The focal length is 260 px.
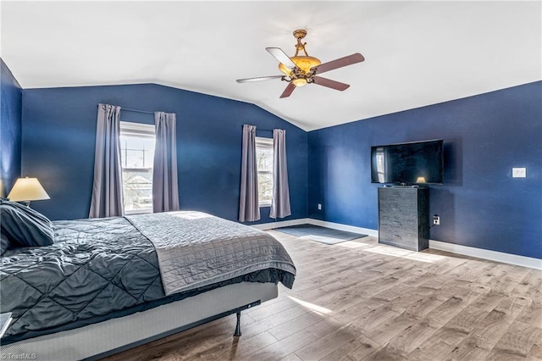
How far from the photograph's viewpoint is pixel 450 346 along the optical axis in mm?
1786

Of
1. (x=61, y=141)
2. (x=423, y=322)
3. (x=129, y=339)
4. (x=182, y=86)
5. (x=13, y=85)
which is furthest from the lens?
(x=182, y=86)

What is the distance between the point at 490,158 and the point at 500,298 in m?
2.02

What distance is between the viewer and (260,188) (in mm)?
5785

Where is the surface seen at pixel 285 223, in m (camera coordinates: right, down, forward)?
(0.34, 0.98, 5.99)

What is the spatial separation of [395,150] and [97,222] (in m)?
4.38

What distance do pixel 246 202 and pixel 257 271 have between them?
337 centimetres

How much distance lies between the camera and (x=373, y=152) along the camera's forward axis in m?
4.75

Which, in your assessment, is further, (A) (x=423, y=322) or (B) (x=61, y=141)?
(B) (x=61, y=141)

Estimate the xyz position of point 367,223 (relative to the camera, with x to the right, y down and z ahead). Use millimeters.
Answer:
(1897, 844, 5137)

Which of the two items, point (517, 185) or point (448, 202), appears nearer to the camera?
point (517, 185)

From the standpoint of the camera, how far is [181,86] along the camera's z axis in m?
4.53

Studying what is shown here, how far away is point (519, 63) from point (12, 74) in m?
5.80

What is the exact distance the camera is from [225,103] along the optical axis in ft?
16.9

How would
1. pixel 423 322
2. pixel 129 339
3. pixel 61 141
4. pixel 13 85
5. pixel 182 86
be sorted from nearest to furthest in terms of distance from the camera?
pixel 129 339 < pixel 423 322 < pixel 13 85 < pixel 61 141 < pixel 182 86

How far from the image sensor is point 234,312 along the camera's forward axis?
1.89 m

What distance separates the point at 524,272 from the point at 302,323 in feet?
9.72

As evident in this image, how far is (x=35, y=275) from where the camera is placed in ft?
4.29

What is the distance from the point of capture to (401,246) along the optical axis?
4.18 meters

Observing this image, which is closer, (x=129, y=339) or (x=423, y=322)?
(x=129, y=339)

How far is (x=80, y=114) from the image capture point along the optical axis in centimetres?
381

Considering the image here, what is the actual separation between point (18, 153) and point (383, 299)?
4595 mm

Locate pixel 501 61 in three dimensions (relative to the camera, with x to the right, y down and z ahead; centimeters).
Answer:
(264, -136, 297)
